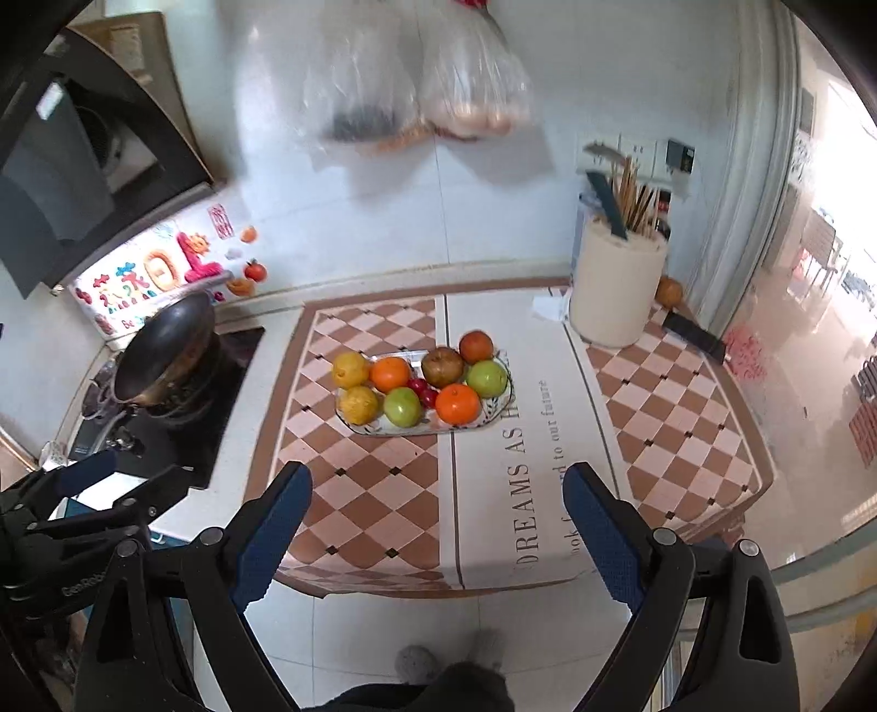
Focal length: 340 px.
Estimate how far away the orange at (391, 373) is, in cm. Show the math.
Actual span ~ 6.2 cm
Edge pixels: (372, 381), (409, 366)
Apparent span = sqrt((409 - 372)**2 + (381 - 366)**2) = 40 px
Depth = focal length * actual span / apparent span = 340 * 6.2 / 40 = 52.7 cm
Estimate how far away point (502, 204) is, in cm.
58.9
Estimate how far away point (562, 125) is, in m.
0.454
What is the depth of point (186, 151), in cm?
35.3
